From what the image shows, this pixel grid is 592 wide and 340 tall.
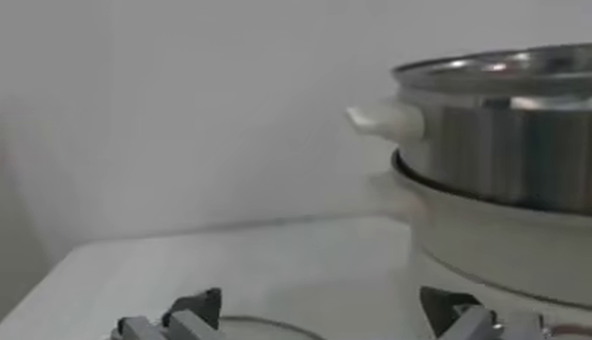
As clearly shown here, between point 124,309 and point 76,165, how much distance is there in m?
0.257

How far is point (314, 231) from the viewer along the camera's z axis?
0.665 m

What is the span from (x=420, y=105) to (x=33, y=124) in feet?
1.804

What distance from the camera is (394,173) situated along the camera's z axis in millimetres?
372

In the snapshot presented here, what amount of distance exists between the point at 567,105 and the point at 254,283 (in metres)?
0.379

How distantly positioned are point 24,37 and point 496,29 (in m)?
0.613

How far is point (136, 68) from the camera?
0.651 meters

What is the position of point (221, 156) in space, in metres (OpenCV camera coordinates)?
(-0.103, -0.018, 0.686)

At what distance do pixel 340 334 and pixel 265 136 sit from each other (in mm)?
322

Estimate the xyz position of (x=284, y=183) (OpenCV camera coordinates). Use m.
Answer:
(-0.016, 0.019, 0.700)

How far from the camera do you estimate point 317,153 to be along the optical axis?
0.690 m

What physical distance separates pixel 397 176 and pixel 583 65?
0.807 ft

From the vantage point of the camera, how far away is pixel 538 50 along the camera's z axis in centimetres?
48.2

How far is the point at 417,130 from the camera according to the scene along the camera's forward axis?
0.331 m

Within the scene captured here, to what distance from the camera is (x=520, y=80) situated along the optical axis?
260 mm

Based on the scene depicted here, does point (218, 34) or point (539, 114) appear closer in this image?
point (539, 114)

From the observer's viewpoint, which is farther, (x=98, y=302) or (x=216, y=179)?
(x=216, y=179)

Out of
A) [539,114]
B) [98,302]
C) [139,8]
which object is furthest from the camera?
[139,8]

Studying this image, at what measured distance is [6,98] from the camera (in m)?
0.655

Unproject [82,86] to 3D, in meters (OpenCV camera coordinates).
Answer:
(-0.282, -0.109, 0.655)

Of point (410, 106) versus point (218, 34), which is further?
point (218, 34)

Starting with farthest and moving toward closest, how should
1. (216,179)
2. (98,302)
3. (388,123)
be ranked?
(216,179) → (98,302) → (388,123)

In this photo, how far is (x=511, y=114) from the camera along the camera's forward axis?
269 millimetres
